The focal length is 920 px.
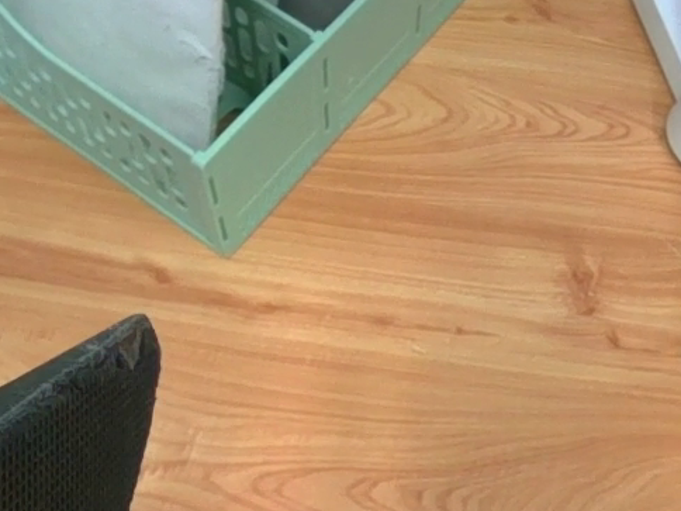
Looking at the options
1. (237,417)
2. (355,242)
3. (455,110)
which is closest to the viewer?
(237,417)

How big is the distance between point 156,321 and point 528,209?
0.20 meters

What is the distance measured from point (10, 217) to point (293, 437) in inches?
7.15

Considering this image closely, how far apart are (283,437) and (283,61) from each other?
17.6 cm

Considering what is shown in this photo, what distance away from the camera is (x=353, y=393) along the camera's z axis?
43.1cm

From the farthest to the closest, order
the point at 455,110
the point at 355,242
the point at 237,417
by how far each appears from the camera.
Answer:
1. the point at 455,110
2. the point at 355,242
3. the point at 237,417

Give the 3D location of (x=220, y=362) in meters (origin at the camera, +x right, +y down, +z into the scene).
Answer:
(-0.055, 0.050, 0.438)

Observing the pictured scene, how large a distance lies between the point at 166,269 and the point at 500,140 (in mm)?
188

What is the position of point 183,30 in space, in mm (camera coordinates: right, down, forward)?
(-64, -94, 385)

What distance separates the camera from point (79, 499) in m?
0.12

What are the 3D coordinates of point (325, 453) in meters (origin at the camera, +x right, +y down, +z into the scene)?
(-0.006, 0.089, 0.418)

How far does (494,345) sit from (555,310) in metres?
0.04

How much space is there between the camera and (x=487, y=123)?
49.5cm

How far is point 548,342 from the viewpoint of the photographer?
440 millimetres

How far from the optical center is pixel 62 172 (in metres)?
0.48

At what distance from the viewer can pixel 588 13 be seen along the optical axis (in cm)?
52.8

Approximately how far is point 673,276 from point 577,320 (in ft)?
0.19

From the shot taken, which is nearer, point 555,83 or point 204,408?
point 204,408

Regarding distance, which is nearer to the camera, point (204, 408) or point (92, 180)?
point (204, 408)

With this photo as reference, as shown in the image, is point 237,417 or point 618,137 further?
point 618,137

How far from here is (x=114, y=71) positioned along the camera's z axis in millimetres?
426

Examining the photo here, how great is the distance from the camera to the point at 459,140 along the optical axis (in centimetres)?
49.1

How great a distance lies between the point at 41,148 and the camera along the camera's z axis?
1.598 ft
